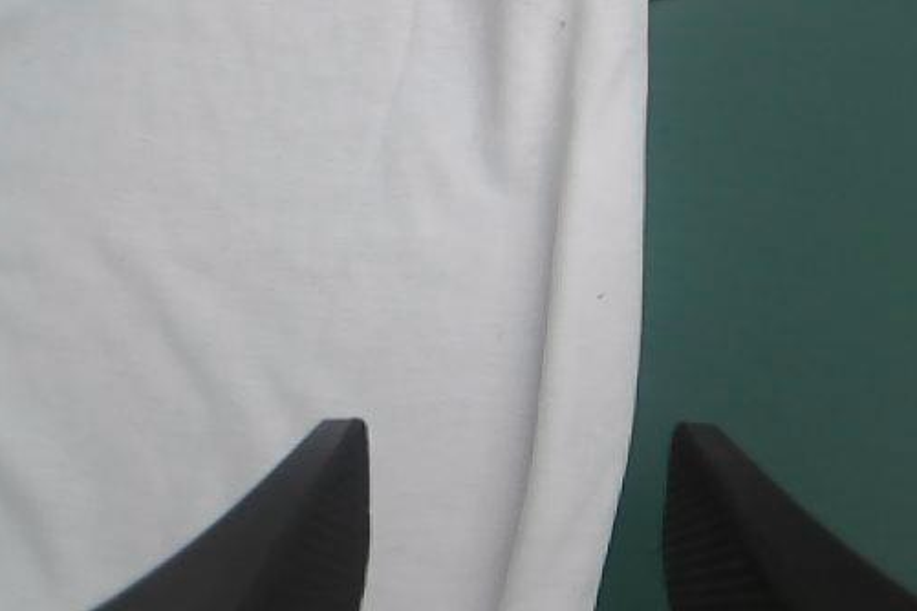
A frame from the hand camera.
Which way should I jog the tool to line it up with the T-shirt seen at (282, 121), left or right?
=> left
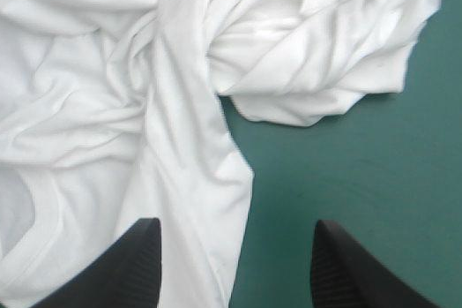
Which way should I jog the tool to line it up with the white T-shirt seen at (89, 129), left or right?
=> left
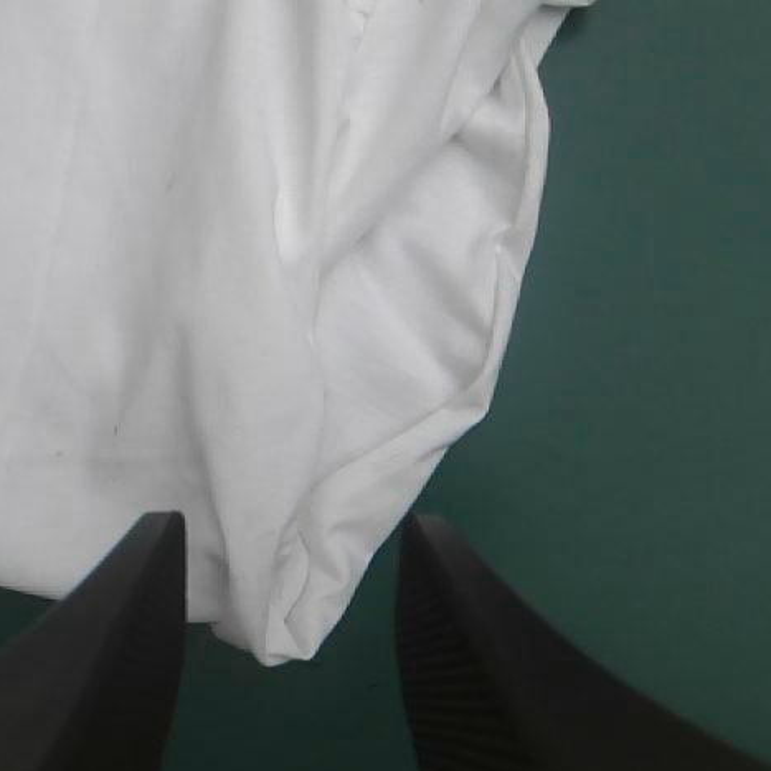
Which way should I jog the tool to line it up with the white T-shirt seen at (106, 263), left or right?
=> left
